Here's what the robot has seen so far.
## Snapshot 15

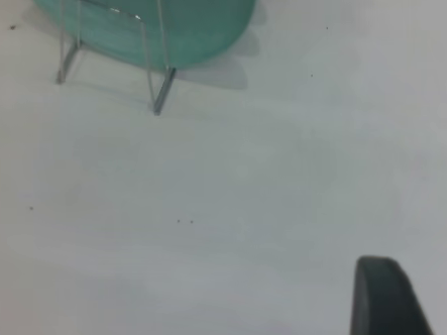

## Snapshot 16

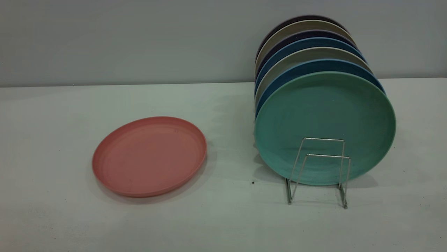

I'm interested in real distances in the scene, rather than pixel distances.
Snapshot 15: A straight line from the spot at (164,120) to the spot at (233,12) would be 10.6 cm long.
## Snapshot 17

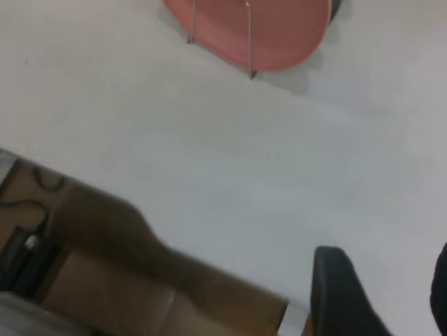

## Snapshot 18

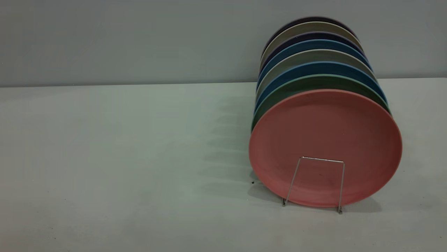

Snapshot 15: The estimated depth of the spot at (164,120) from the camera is 50.0 cm.
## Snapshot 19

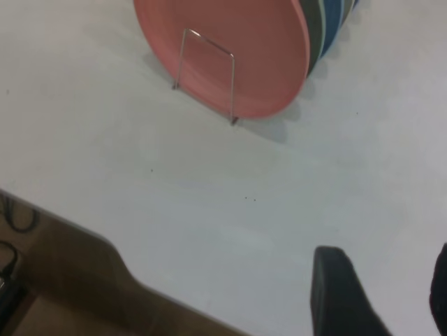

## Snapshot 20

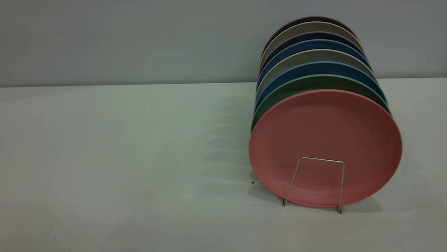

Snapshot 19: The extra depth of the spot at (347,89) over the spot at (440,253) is 8.7 cm.
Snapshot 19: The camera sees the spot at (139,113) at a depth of 49.4 cm.
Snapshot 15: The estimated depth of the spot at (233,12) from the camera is 45.3 cm.
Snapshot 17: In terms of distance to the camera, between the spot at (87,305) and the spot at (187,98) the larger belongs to the spot at (87,305).
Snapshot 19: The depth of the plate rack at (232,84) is 47.3 cm.
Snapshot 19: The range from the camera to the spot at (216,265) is 42.3 cm.
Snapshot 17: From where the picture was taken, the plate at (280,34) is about 44.4 cm away.
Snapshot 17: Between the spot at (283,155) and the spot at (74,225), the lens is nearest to the spot at (283,155).
